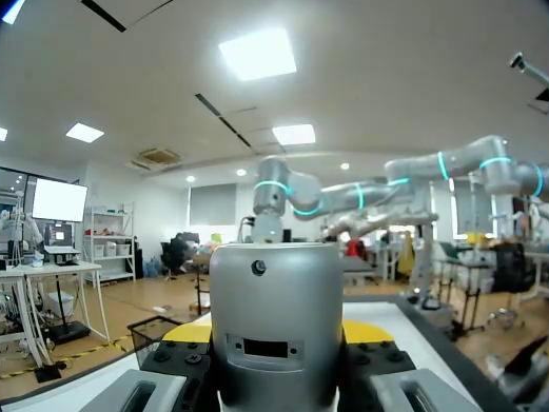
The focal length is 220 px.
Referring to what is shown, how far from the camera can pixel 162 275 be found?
4.890m

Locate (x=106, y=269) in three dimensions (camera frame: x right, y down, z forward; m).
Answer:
(-3.603, 1.246, 3.643)

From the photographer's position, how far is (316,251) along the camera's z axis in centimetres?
7.4

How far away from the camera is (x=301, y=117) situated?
9.744 feet

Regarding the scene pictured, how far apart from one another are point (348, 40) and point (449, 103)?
1.674m

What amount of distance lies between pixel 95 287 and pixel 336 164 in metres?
5.400

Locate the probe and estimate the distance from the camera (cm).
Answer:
(277, 355), 6.6 cm

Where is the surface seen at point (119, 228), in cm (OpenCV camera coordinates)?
(-357.9, 42.4, 424.2)

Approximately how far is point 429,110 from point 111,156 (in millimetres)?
5578

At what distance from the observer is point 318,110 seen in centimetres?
276.1

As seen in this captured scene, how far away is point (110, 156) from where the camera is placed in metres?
3.590

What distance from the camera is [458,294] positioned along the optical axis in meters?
2.373

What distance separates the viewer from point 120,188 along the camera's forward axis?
4273 mm

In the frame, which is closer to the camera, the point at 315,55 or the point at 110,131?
the point at 315,55

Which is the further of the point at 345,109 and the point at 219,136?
the point at 219,136

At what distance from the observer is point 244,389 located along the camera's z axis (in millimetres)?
61

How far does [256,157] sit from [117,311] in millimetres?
3625

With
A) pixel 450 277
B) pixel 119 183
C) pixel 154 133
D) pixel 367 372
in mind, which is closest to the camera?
pixel 367 372
